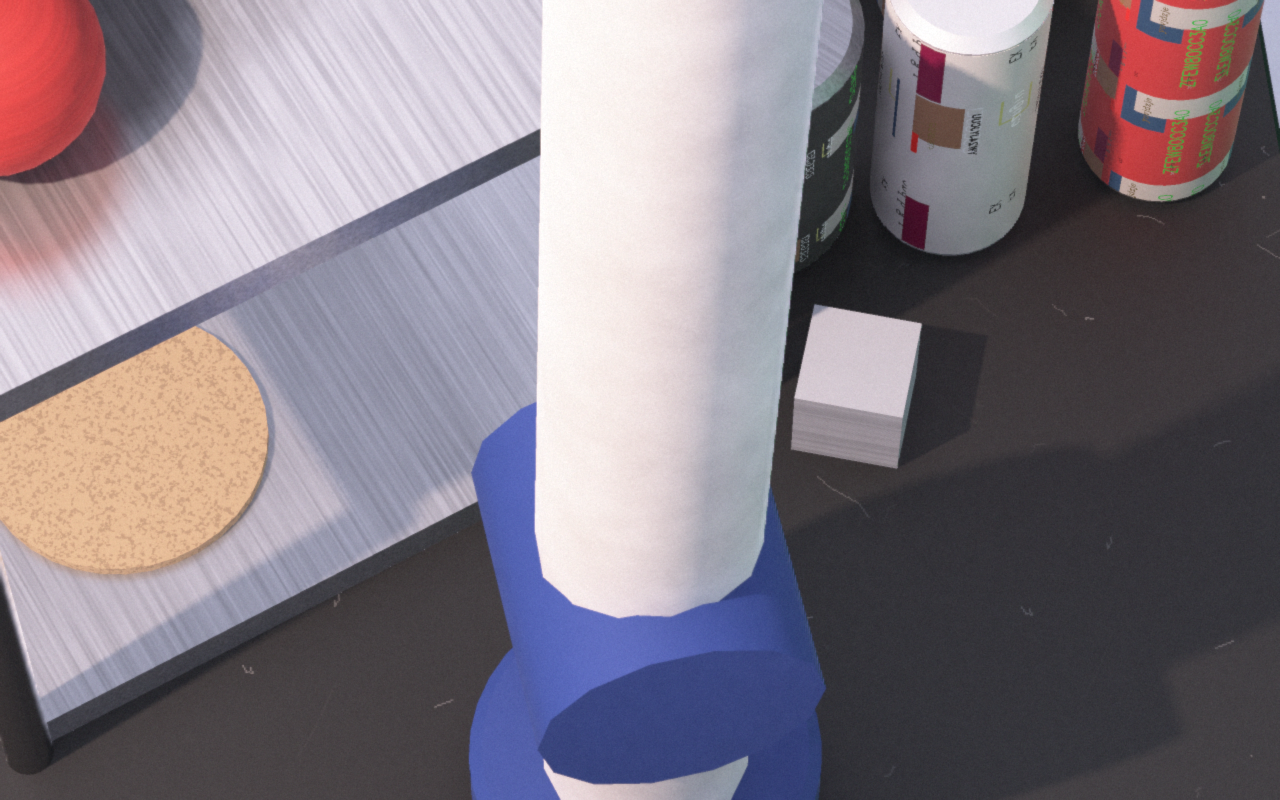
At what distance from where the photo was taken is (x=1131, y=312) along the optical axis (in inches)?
61.34

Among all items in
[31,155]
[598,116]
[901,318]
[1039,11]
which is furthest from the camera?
[901,318]

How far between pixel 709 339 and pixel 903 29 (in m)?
0.329

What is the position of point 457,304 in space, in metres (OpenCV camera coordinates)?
(-0.061, -0.032, 1.542)

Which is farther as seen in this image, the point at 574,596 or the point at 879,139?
the point at 879,139

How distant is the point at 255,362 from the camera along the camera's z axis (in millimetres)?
1532

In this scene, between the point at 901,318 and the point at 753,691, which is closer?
the point at 753,691

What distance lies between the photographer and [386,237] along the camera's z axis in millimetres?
1555

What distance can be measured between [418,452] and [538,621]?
216mm

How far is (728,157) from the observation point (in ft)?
3.541

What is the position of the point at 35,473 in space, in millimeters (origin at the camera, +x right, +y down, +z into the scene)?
(-197, 24, 1507)

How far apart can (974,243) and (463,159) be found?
28.5cm

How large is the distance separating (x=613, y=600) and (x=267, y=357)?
11.17 inches

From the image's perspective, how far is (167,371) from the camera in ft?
5.005

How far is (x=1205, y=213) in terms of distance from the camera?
1.576 m

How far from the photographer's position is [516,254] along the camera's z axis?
155.1 cm

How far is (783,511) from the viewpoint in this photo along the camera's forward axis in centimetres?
152.2
